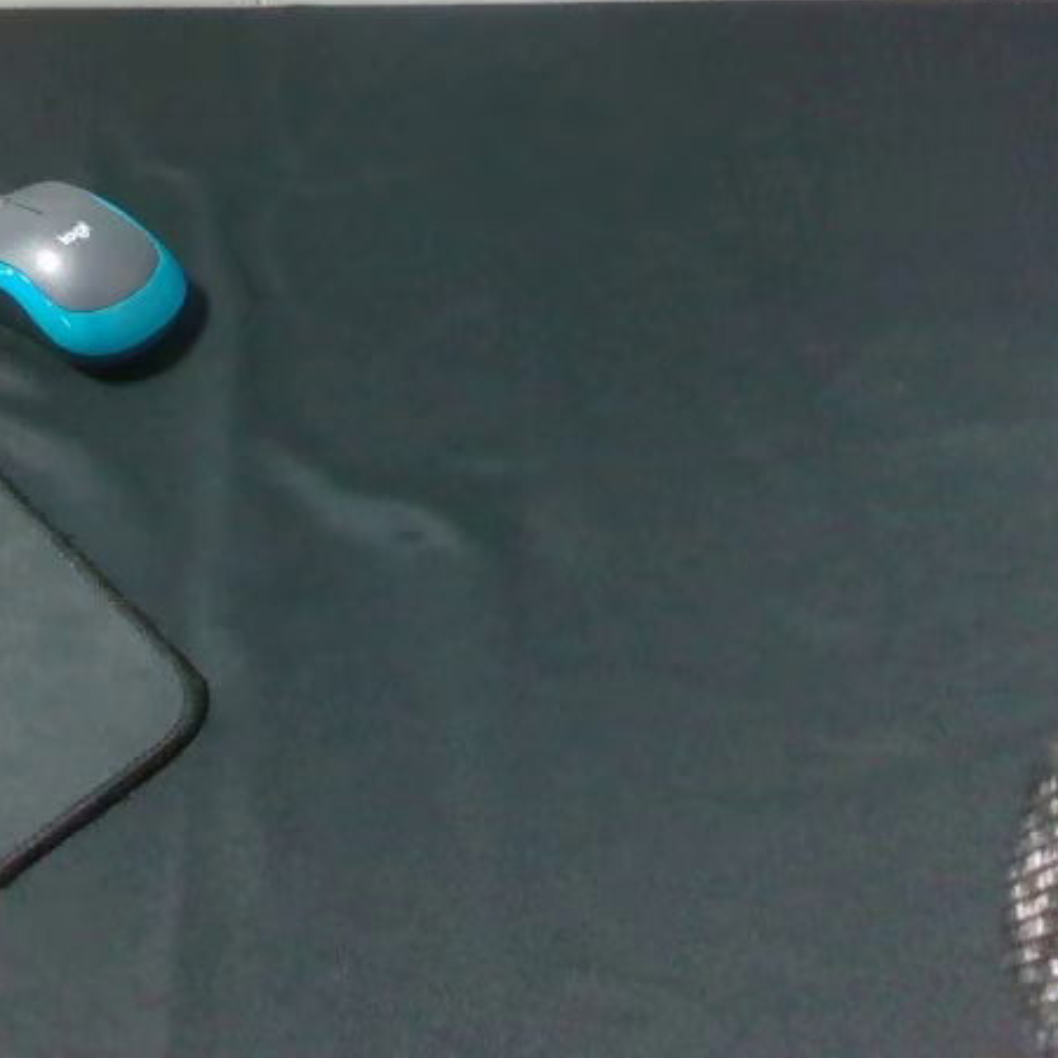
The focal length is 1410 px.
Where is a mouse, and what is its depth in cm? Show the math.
Pixel: (83, 280)
Edges: (20, 330), (115, 204)
Apparent size = sqrt((115 - 20)^2 + (330 - 204)^2) = 158 px
Actual size: about 5.4 cm
Distance from the camera = focal length * actual size / apparent size = 1410 * 5.4 / 158 = 48.2 cm
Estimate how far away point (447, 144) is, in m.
0.565
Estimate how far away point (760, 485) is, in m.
0.446
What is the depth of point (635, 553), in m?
0.430
